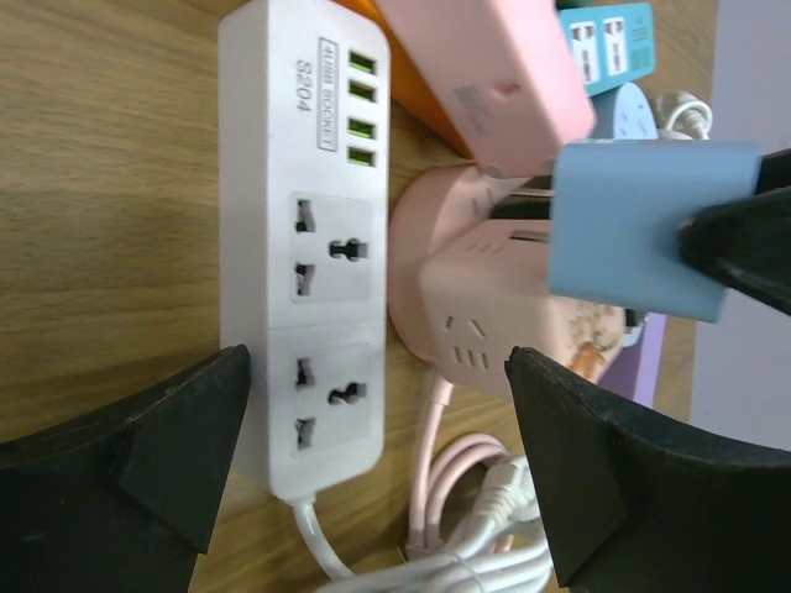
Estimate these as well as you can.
Looking at this photo, what's the depth of the strip? No need to be exact. Answer: 6 in.
gripper has to go left to reach the plug? Yes or no? Answer: No.
How much distance separates the camera from the pink cube socket? No need to be exact. Answer: 7 in.
Does the strip sit on the left-hand side of the gripper in this picture? Yes or no? Answer: Yes.
Horizontally speaking, is the pink cube socket right of the tool tip? Yes or no? Answer: Yes.
